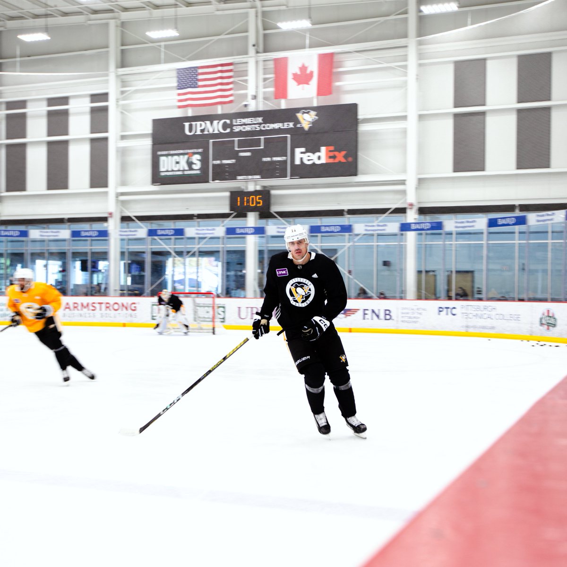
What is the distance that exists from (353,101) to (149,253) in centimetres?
824

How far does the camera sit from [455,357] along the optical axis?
384 inches

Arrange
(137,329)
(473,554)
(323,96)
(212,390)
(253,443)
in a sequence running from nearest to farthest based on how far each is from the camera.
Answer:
(473,554) < (253,443) < (212,390) < (137,329) < (323,96)

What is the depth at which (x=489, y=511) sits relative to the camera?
2.86m

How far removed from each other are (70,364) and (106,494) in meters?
4.07

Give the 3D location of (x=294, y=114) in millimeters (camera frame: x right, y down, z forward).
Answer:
(327, -5198, 19000)

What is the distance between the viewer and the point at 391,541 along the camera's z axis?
8.19 ft

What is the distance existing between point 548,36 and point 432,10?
11.1 feet

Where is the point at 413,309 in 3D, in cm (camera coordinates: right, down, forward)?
(316, 64, 1503)

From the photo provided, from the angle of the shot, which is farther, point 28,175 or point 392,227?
point 28,175

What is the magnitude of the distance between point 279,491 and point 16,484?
1384mm

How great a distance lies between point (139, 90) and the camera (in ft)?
69.9

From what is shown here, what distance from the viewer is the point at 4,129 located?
74.9 ft

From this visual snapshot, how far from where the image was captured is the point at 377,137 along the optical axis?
1902cm

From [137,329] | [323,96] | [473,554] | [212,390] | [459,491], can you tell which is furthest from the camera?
[323,96]

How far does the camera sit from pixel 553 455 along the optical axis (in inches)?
151

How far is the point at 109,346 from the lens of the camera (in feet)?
37.6

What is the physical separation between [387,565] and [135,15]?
2195cm

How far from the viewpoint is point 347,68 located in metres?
19.2

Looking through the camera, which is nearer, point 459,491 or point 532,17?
point 459,491

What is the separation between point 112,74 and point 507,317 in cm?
1541

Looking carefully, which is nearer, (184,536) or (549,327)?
(184,536)

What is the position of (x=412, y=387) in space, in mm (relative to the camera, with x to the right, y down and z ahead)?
(1393, 1122, 6680)
